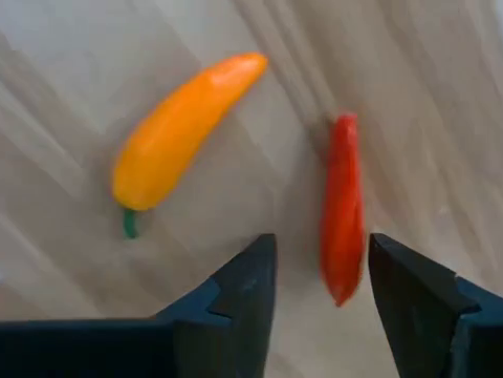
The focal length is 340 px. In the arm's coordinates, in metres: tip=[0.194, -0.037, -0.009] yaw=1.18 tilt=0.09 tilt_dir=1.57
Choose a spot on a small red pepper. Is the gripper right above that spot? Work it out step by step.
Small red pepper: at (342, 205)
Where the gripper would land: (329, 248)
Error right in the image ≈ 0.002 m
Error up in the image ≈ 0.017 m
Image right, in the arm's axes = (cos(yaw), sin(yaw)) = (cos(1.18), sin(1.18)) = (0.381, 0.925)
Image up, in the arm's axes = (-sin(yaw), cos(yaw)) = (-0.925, 0.381)
Move = error right × image right + error up × image up = 0.002 × (0.381, 0.925) + 0.017 × (-0.925, 0.381) = (-0.015, 0.008) m
Target = tip + move = (0.194, -0.037) + (-0.015, 0.008) = (0.179, -0.029) m
Distance to move = √((-0.015)² + 0.008²) = 0.017 m
Lined up (within 0.02 m)? 0.017 < 0.02, so yes
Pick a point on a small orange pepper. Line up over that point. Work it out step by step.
Small orange pepper: at (183, 129)
Where the gripper would land: (329, 248)
Error right in the image ≈ -0.041 m
Error up in the image ≈ 0.039 m
Image right, in the arm's axes = (cos(yaw), sin(yaw)) = (cos(1.18), sin(1.18)) = (0.381, 0.925)
Image up, in the arm's axes = (-sin(yaw), cos(yaw)) = (-0.925, 0.381)
Move = error right × image right + error up × image up = -0.041 × (0.381, 0.925) + 0.039 × (-0.925, 0.381) = (-0.052, -0.023) m
Target = tip + move = (0.194, -0.037) + (-0.052, -0.023) = (0.142, -0.060) m
Distance to move = √((-0.052)² + (-0.023)²) = 0.057 m
Lined up already (within 0.02 m)? 0.057 ≥ 0.02, so no
